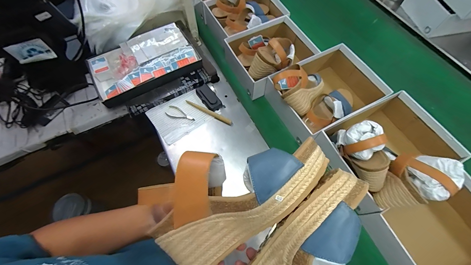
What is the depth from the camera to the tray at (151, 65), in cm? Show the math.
Edges: (94, 86), (194, 40)
Real size across the view: about 38.3 cm
Size in the image = sqrt((194 - 94)^2 + (86 - 40)^2) = 110 px
Focal length: about 210 px
Depth = focal length * real size / size in the image = 210 * 38.3 / 110 = 73.1 cm
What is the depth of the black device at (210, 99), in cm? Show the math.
Edges: (200, 86), (218, 110)
Real size across the view: about 10.2 cm
Size in the image = sqrt((218 - 200)^2 + (110 - 86)^2) = 30 px
Depth = focal length * real size / size in the image = 210 * 10.2 / 30 = 71.4 cm
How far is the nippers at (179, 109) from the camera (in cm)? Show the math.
Edges: (165, 114), (194, 118)
Real size across the view: about 9.6 cm
Size in the image = sqrt((194 - 165)^2 + (118 - 114)^2) = 29 px
Depth = focal length * real size / size in the image = 210 * 9.6 / 29 = 69.5 cm
